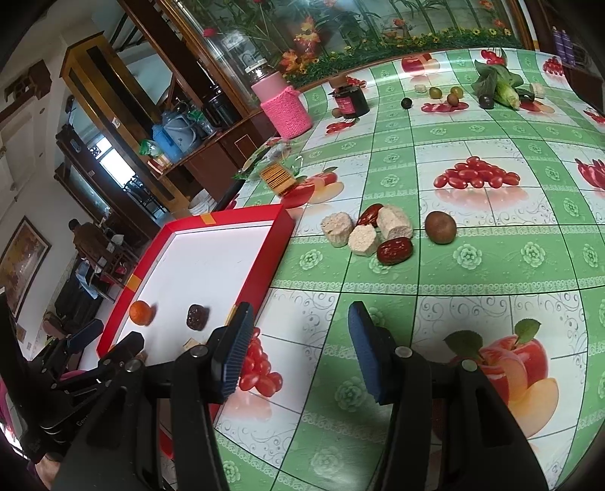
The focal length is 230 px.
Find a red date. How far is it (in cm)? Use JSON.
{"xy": [393, 251], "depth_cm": 15.5}
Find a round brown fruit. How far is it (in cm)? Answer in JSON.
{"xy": [439, 226], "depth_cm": 14.3}
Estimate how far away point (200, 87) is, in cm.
117.1
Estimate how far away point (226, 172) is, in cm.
146.0
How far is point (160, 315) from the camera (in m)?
0.25
